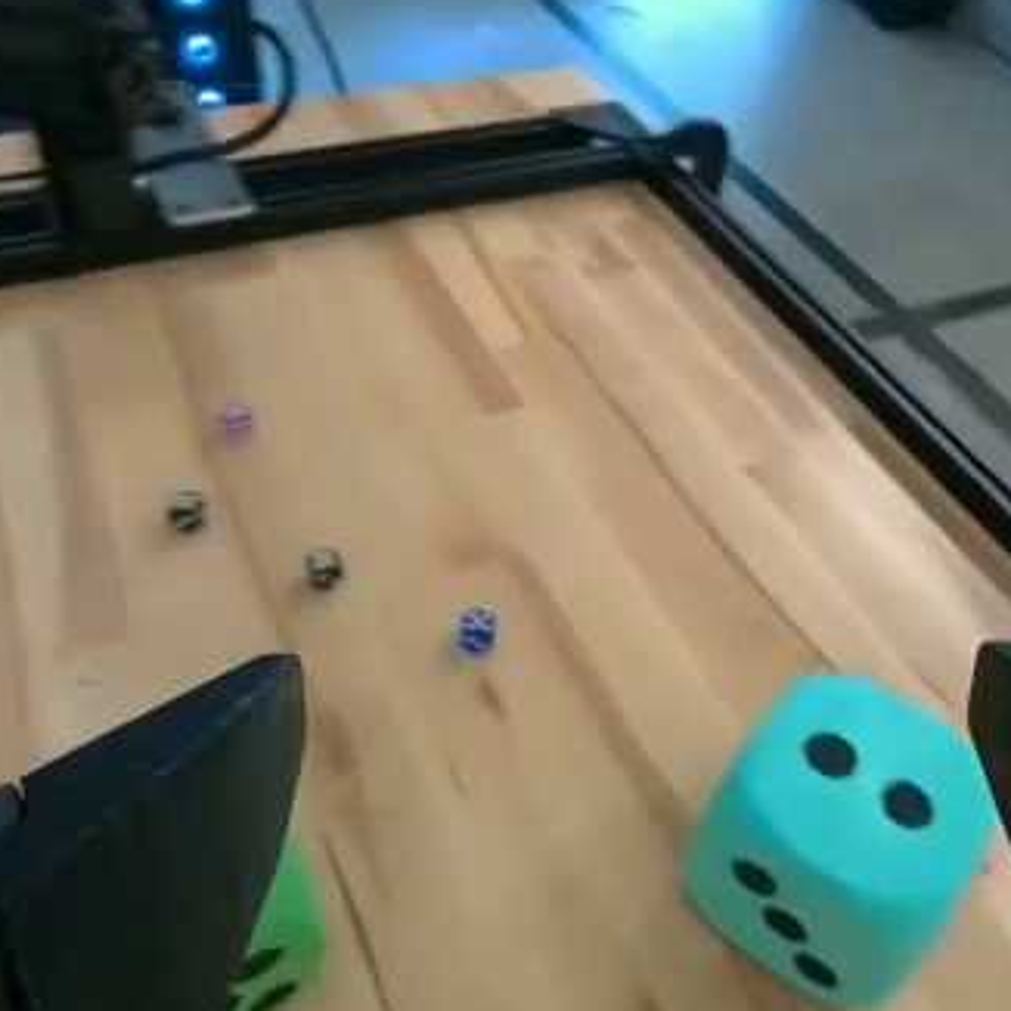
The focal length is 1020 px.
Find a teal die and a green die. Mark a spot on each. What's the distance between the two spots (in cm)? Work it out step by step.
Teal die: at (838, 845), depth ≈ 31.2 cm
Green die: at (286, 941), depth ≈ 29.5 cm
Gap across the image ≈ 16.8 cm
Depth gap = 31.2 − 29.5 = 1.7 cm
Straight-line distance = √(gap across the image² + depth gap²) = √(16.8² + 1.7²) = 16.9 cm
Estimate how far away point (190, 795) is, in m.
0.079
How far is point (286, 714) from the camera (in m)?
0.100
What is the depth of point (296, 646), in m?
0.438
